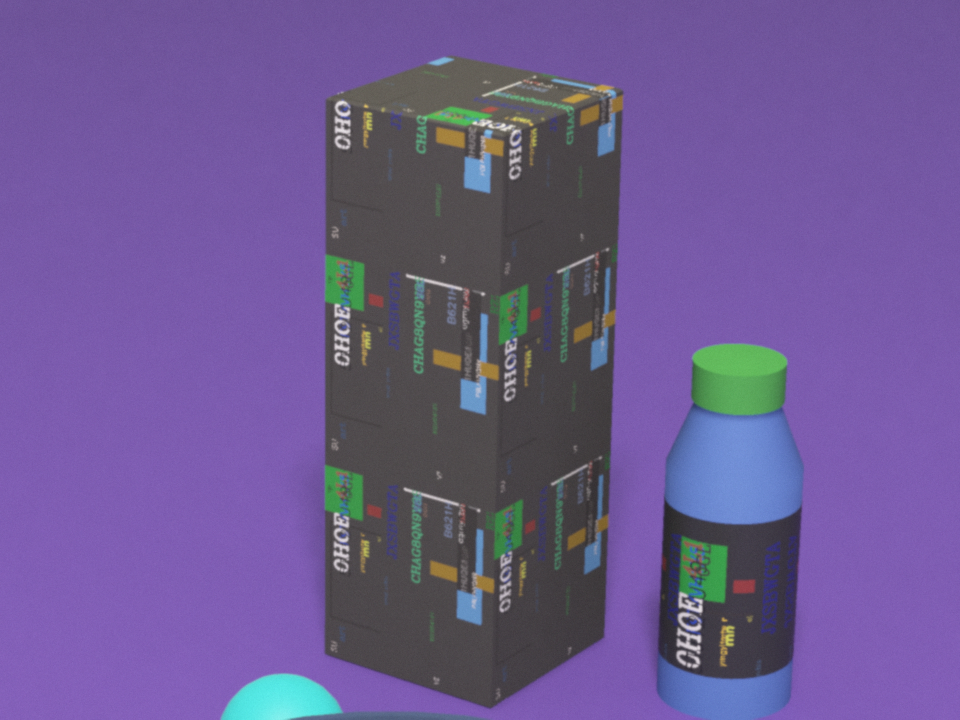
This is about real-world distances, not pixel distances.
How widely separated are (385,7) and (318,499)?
2.534ft

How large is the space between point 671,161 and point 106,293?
1.131 feet

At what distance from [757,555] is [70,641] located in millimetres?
238

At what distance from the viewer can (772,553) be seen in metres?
1.01

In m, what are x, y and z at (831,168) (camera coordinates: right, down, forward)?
(0.179, -0.097, 1.616)

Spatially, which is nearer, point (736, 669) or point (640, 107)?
point (736, 669)

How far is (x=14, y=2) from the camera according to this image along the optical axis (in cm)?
191.4

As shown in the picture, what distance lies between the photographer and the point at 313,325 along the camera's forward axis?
137.7 centimetres

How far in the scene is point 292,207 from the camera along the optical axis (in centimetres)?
153.7

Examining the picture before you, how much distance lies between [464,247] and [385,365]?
5.5cm

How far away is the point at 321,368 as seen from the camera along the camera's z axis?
4.354 feet

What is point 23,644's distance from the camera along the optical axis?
3.511 ft

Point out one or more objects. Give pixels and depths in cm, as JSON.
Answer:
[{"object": "bottle", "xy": [731, 541], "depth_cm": 100.4}]

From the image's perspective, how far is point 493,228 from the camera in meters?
0.97

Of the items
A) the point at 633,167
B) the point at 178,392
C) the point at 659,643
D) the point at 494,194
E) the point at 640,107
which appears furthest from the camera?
the point at 640,107

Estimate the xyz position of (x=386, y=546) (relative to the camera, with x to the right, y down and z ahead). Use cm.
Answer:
(-3.1, 6.1, 103.7)

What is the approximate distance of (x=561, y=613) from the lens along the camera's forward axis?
1.05m
